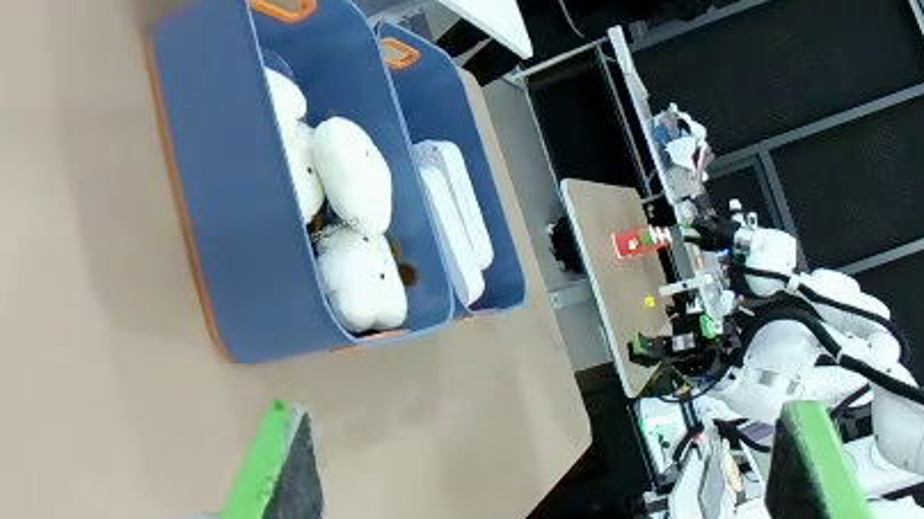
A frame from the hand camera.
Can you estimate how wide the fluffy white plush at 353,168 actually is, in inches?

Close to 2.1 inches.

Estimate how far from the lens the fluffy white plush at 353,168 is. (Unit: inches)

The camera is 23.8 inches from the fluffy white plush at 353,168.

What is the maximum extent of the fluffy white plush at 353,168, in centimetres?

About 9.7 centimetres, I think.

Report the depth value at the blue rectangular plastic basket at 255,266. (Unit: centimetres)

Close to 49.3 centimetres.

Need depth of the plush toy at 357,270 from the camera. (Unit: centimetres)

About 62.2 centimetres.

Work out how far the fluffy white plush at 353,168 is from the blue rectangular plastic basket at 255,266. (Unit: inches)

Close to 5.3 inches.

